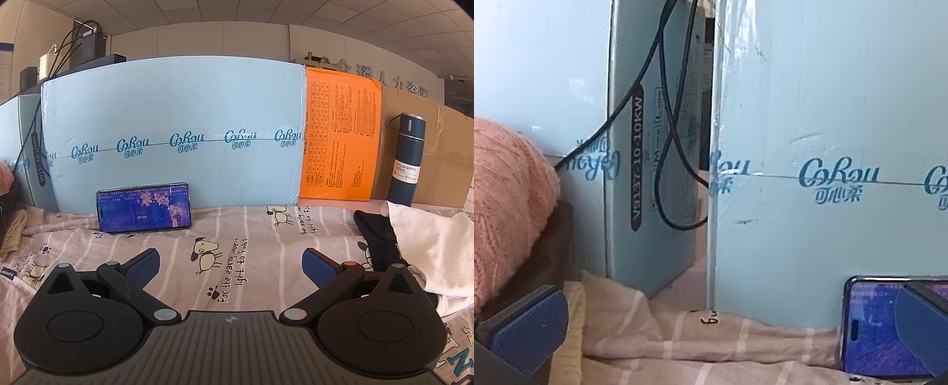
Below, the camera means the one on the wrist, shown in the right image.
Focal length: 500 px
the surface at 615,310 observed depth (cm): 36.5
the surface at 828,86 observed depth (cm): 32.0
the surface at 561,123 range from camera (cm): 37.7
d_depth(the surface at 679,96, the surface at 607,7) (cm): 10.5
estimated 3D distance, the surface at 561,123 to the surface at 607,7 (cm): 9.6
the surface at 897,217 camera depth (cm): 33.2
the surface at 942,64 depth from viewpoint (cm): 30.7
